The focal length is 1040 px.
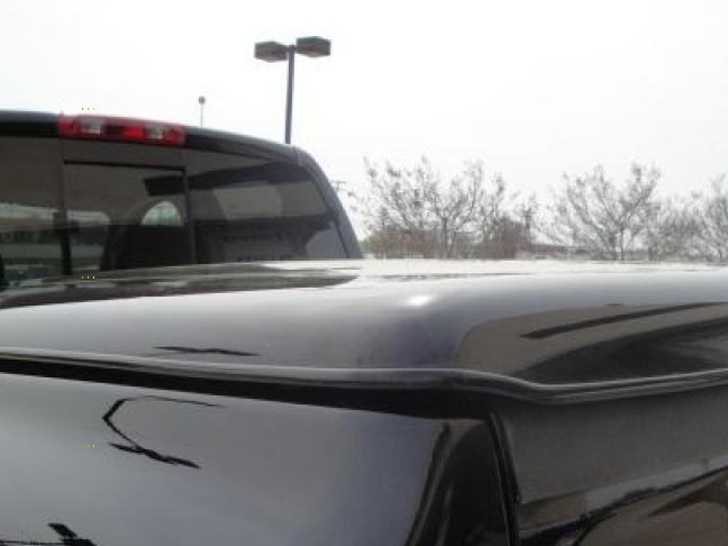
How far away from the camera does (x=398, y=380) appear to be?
3.46 ft

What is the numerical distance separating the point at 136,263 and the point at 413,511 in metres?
2.66

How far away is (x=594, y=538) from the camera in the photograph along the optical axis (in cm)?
107

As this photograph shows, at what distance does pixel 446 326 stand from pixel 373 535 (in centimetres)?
24

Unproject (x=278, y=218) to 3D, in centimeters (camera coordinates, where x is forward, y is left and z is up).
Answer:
(403, 33, 21)

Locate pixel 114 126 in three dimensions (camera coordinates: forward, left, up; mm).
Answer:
(3369, 787, 461)

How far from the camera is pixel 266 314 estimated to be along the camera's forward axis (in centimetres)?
131

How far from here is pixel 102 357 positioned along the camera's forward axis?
1.41m

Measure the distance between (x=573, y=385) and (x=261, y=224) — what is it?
291cm

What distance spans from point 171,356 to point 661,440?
0.60m

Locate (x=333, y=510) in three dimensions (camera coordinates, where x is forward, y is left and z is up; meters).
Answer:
(1.01, 0.03, -0.23)

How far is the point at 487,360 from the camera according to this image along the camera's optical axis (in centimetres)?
108

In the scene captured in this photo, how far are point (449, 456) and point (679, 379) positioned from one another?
1.13ft

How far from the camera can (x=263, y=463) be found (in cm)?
109

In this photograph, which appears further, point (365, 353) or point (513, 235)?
point (513, 235)

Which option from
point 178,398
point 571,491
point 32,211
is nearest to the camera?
point 571,491

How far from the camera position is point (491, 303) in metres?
1.17

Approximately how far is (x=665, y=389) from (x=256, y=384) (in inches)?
18.5

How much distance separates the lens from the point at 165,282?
207cm

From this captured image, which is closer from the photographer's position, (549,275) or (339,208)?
(549,275)

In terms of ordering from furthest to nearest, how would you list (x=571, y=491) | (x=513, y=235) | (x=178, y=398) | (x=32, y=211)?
(x=513, y=235)
(x=32, y=211)
(x=178, y=398)
(x=571, y=491)

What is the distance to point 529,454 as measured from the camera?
3.43 ft

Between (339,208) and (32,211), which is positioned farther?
(339,208)
